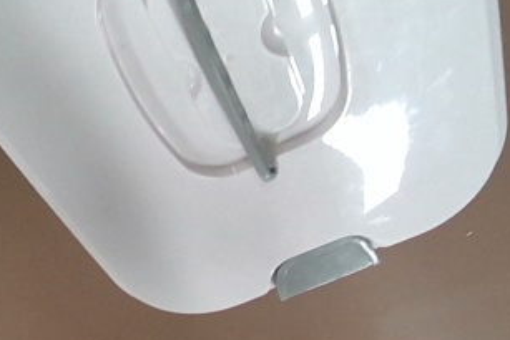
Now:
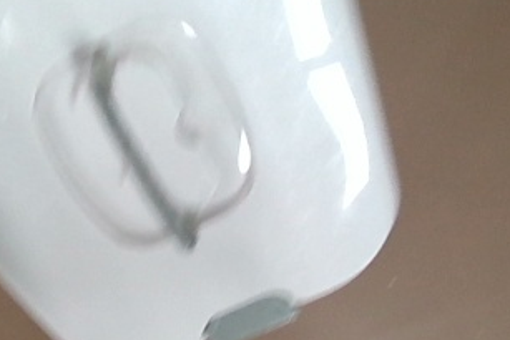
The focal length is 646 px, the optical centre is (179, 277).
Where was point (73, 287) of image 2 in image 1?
[133, 221]
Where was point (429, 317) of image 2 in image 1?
[504, 275]
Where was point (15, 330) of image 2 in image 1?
[62, 273]
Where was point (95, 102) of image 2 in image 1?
out of view
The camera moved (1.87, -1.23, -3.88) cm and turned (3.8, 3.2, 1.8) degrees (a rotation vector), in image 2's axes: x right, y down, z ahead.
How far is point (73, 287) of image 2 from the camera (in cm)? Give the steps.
Same point in image 1: (133, 221)
Lens distortion: small
Corrected for the turn = (133, 221) rotated by (-3.8, -3.2, -1.8) degrees = (96, 266)
Parallax in x = 96 − 73 = 23 px
Pixels from centre = 96 − 179 = -83 px
Depth = (focal length × move right − pixels from centre × move ahead) / parallax = (646 × 1.87 − (-83) × (-3.88)) / 23 = (1208.02 − 322.04) / 23 = 885.98 / 23 = 38.5 cm
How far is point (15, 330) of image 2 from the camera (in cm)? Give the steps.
Same point in image 1: (62, 273)
Lens distortion: small
Corrected for the turn = (62, 273) rotated by (-3.8, -3.2, -1.8) degrees = (25, 320)
Parallax in x = 25 − 15 = 10 px
Pixels from centre = 25 − 179 = -154 px
Depth = (focal length × move right − pixels from centre × move ahead) / parallax = (646 × 1.87 − (-154) × (-3.88)) / 10 = (1208.02 − 597.52) / 10 = 610.5 / 10 = 61.0 cm
